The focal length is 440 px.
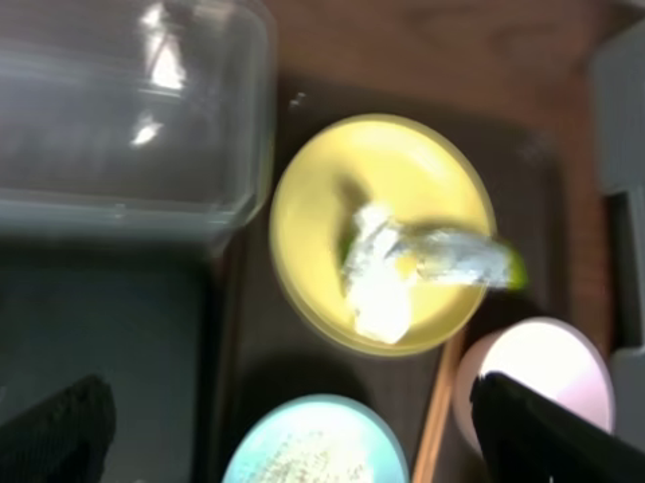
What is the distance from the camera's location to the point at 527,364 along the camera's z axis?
37.1cm

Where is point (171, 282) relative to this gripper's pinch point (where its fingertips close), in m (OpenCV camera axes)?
(-0.099, -0.005, 0.207)

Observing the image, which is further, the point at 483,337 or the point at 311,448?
the point at 483,337

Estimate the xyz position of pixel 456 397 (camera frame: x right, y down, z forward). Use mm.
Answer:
(104, 123, 349)

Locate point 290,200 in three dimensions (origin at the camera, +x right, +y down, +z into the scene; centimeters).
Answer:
(-2.5, -3.1, 33.5)

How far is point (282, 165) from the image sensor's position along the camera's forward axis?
34.6cm

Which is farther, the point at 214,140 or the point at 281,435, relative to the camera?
the point at 214,140

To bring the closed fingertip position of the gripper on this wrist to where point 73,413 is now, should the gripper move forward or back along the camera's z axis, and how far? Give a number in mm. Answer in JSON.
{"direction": "back", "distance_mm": 17}

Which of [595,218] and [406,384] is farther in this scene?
[595,218]

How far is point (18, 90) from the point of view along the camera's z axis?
11.54 inches

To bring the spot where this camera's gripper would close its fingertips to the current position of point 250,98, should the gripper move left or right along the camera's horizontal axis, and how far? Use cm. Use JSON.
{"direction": "left", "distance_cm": 3.3}

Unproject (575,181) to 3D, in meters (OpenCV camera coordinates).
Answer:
(0.246, -0.058, 0.441)

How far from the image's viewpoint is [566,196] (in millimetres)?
433

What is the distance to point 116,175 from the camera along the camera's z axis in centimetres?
30.3

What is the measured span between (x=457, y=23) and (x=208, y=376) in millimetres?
395

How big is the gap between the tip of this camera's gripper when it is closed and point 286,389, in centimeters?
23.2

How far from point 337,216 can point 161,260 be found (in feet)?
0.456

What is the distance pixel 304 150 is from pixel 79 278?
183mm

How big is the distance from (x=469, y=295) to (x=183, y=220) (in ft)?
0.781

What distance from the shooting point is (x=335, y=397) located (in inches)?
12.58

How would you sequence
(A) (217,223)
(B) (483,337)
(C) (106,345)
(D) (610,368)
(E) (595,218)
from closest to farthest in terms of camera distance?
(A) (217,223), (C) (106,345), (B) (483,337), (D) (610,368), (E) (595,218)

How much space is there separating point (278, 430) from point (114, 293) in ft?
0.489

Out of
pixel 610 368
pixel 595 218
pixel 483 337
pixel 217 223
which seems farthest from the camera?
pixel 595 218

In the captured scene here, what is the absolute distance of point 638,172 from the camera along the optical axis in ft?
1.358

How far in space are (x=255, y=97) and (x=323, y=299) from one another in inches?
6.34

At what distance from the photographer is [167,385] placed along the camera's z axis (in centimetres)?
28.9

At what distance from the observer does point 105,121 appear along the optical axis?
30.8cm
